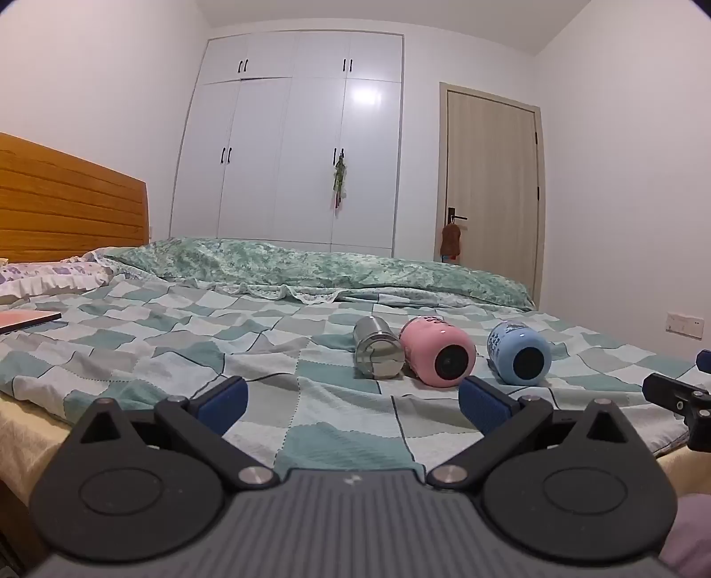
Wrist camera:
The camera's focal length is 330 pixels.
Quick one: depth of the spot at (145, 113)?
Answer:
Estimated at 162.2 centimetres.
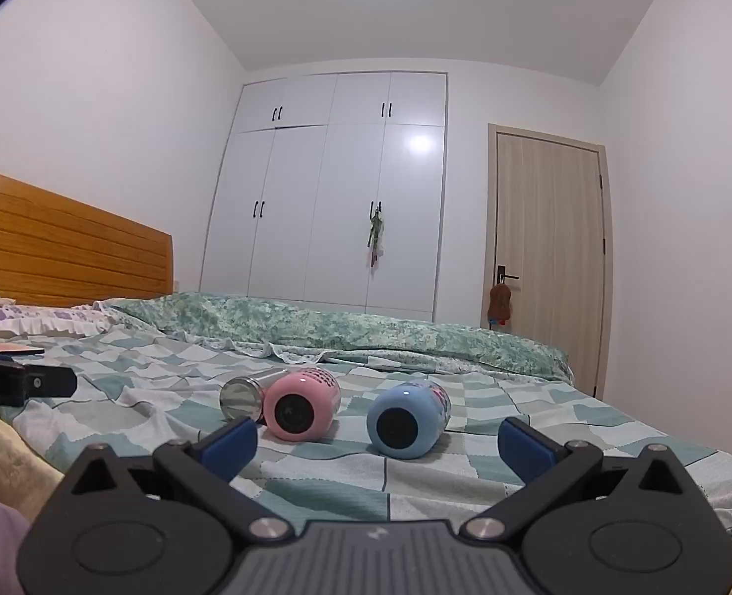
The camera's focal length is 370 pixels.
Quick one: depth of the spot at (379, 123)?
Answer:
Estimated at 247.2 centimetres.
